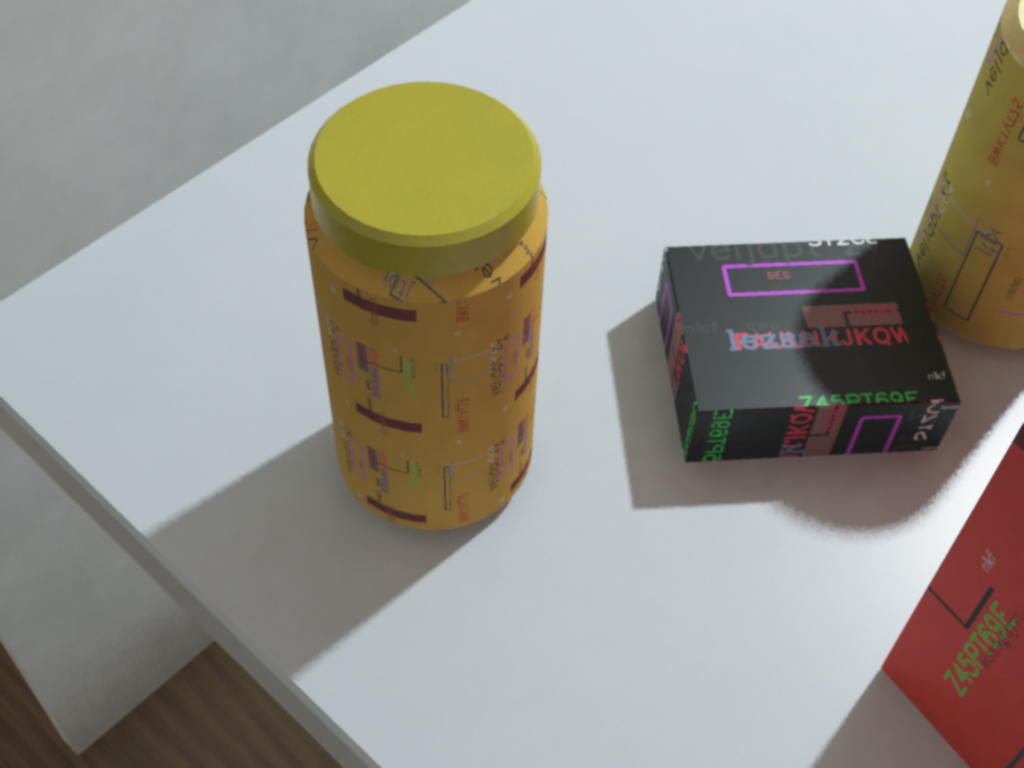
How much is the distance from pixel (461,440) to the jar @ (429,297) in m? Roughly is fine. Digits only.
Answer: 0.07
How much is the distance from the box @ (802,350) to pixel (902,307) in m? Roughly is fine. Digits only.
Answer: 0.04
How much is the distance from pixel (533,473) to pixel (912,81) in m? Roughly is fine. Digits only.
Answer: 0.26
